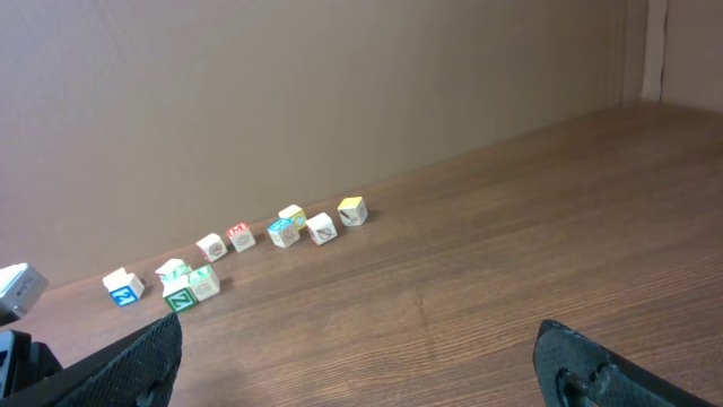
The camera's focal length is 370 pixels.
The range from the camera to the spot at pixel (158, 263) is 620mm.
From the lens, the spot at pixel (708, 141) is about 448mm away.
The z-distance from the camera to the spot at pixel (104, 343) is 456mm.
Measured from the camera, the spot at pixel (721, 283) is 280mm away.
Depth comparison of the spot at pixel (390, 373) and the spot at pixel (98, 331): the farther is the spot at pixel (98, 331).
